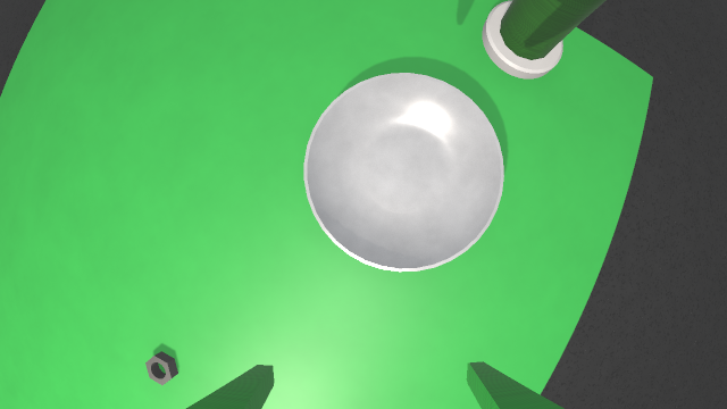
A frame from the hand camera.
What is the lateral distance, with direction, from the gripper tips to the nut at (157, 370), in millimetres? Roughly is fine. Answer: 242 millimeters left
Am I to the right of the bowl at (403, 172), meaning I should slide left? Return a boolean. Answer: False
Straight-line distance, gripper fingertips to the point at (98, 267), in millimetres? Roughly is fine. Answer: About 427 millimeters
Check: the point at (453, 364) lies to the left of the end effector? Return a boolean. Answer: False
How much should the hand move in the plane normal to the approach direction to point right at the point at (420, 108), in millimetres? Roughly is fine. Answer: 50 millimeters right / 143 millimeters up
What is the projected distance from the fingertips to the nut at (157, 370) along the approach direction, in millimetres? Roughly is fine. Answer: About 259 millimeters
Project the fingertip-to-bowl at (403, 172) vector onto the approach axis: how long is it, in millimetres? Roughly is fine. Answer: About 260 millimeters
